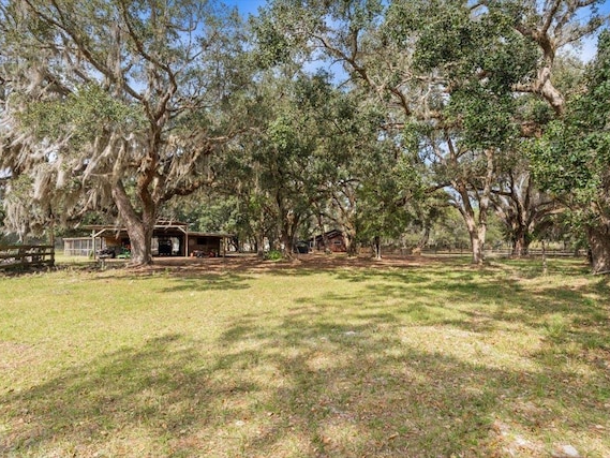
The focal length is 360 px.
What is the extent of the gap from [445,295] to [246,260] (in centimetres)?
1901

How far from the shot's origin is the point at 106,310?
6.72 metres

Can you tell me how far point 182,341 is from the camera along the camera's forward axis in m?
4.78

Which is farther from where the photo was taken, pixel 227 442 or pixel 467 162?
pixel 467 162

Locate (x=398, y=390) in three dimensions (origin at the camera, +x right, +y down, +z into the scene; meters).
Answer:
(0.85, 1.47, 3.31)

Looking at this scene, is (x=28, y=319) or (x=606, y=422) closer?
(x=606, y=422)

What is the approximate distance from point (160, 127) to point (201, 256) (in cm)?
2011

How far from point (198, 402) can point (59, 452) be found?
3.29 feet

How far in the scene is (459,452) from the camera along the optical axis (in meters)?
2.38

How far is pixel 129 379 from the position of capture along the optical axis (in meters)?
3.53

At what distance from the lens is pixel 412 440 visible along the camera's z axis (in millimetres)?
2518

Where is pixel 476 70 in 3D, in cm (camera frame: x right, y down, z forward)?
(414, -384, 884)

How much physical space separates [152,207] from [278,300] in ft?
35.1

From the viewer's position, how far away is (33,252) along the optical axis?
1501 cm

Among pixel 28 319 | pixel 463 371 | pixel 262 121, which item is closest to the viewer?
pixel 463 371

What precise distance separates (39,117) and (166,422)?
1112 cm

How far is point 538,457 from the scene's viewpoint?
233 cm

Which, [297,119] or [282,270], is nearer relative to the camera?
[297,119]

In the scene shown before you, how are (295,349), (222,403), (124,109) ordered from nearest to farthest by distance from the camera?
(222,403) < (295,349) < (124,109)

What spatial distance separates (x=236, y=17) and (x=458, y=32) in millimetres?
7860

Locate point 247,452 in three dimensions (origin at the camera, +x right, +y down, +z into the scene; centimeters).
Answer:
(-38, 146, 236)

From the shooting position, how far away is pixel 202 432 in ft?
8.46

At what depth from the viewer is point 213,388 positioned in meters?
3.32
